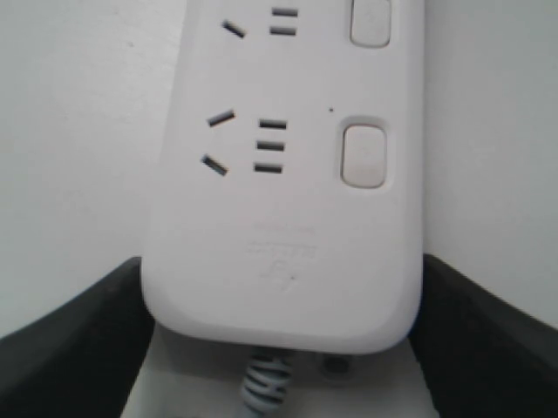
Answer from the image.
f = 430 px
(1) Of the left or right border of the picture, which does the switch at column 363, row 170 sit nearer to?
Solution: right
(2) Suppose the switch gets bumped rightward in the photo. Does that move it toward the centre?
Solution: no
